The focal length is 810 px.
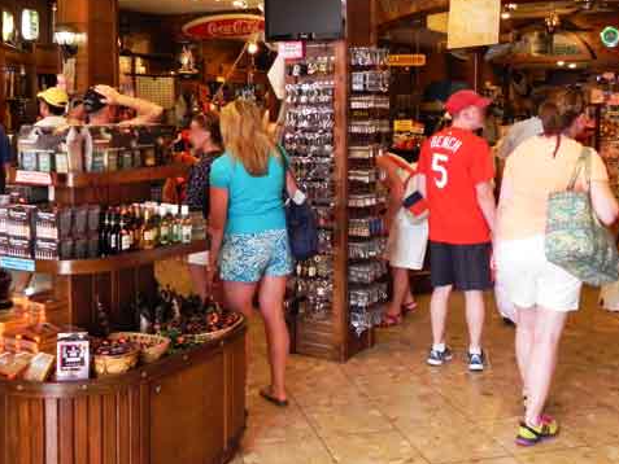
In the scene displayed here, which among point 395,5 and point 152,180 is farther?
point 395,5

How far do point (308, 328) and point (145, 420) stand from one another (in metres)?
2.25

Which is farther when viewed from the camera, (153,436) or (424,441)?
(424,441)

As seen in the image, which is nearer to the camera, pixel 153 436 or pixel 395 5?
pixel 153 436

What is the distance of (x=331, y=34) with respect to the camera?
196 inches

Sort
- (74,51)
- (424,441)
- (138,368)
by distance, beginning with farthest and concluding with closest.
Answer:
(74,51) > (424,441) > (138,368)

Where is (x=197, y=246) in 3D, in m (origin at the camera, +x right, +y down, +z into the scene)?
(-0.49, 0.06, 3.57)

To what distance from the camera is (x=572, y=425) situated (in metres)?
4.18

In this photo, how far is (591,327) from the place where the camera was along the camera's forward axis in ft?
19.7

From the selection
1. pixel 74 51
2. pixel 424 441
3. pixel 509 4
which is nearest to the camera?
pixel 424 441

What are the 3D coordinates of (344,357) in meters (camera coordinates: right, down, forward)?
(0.22, 0.79, 5.20)

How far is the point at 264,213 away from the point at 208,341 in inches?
31.4

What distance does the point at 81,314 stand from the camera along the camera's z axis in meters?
3.44

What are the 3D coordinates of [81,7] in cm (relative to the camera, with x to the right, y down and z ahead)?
(-260, -256, 900)

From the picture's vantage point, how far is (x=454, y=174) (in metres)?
4.62

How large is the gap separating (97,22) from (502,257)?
671cm

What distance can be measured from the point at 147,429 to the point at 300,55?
9.43 ft

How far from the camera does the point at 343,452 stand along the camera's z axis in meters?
3.82

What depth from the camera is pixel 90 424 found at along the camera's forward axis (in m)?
3.00

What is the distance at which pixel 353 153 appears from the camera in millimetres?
5161

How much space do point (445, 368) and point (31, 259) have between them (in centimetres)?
280

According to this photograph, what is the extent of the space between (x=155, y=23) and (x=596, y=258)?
472 inches

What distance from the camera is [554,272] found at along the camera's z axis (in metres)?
3.70
